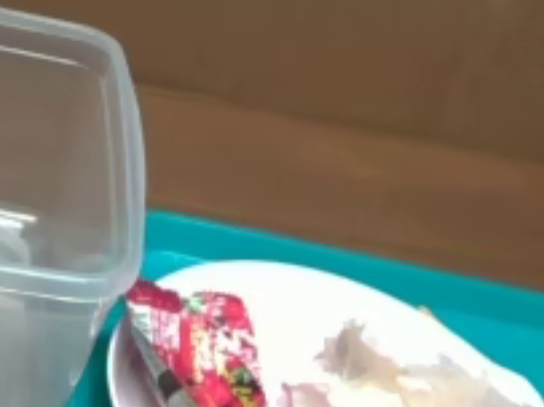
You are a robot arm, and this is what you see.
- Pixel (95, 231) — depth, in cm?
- 29.7 cm
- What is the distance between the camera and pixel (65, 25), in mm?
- 368 mm
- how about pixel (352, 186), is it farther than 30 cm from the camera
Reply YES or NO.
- YES
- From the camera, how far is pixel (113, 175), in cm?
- 29.4 cm
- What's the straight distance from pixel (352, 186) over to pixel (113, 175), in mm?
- 303 mm
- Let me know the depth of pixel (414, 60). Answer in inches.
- 25.6 in
